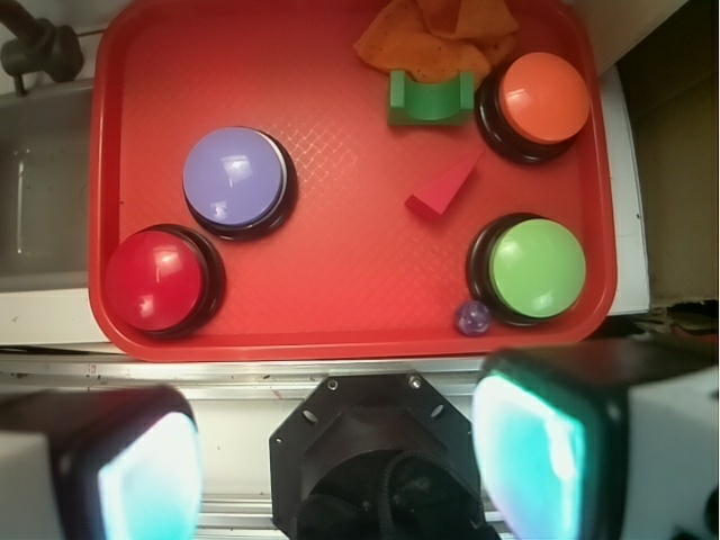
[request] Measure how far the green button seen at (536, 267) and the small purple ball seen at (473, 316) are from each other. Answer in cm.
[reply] 6
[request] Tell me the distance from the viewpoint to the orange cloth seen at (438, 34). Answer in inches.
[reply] 11
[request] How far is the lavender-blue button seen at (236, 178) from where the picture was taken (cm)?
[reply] 26
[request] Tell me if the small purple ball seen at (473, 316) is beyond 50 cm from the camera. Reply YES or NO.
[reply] NO.
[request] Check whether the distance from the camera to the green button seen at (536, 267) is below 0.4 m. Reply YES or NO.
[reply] YES.
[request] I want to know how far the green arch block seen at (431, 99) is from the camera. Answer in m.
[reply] 0.28
